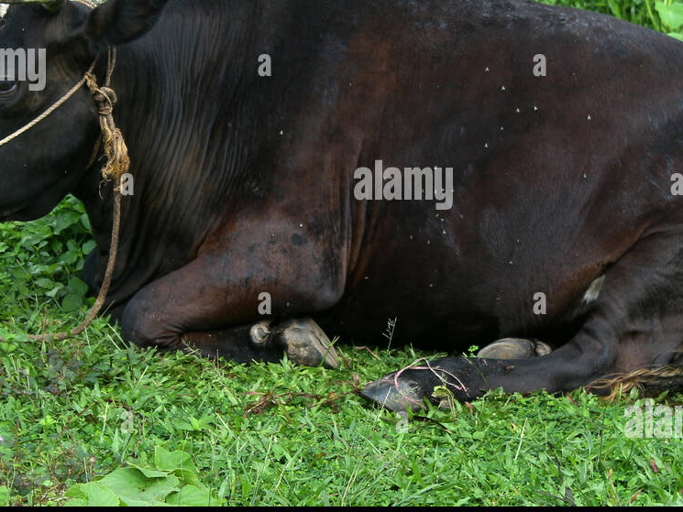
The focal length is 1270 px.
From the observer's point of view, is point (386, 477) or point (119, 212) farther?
point (119, 212)

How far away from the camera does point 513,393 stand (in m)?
4.62

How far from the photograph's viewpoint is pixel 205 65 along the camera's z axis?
5158 mm

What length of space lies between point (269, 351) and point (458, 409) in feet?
2.86

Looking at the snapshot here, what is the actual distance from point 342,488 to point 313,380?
3.02 ft

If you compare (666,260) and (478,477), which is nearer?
(478,477)

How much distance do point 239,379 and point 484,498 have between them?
1.24 m

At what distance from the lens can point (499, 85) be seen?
4.87m

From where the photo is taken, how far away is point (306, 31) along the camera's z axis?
16.6 ft

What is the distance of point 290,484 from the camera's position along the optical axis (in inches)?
153

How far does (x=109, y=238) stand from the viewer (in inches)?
208

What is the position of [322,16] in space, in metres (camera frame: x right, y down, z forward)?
(-0.08, -0.96, 5.09)

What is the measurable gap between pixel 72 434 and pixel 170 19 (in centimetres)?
183

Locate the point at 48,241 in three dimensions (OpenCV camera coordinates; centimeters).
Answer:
(-133, -7, 582)

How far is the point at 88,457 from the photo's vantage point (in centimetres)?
398

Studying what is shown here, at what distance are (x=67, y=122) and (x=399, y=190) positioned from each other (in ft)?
4.22

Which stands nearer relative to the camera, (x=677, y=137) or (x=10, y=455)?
(x=10, y=455)

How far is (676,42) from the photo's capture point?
16.5ft

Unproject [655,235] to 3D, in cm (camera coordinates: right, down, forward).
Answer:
(117, -7, 468)

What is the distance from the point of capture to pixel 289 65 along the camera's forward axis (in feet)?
16.5
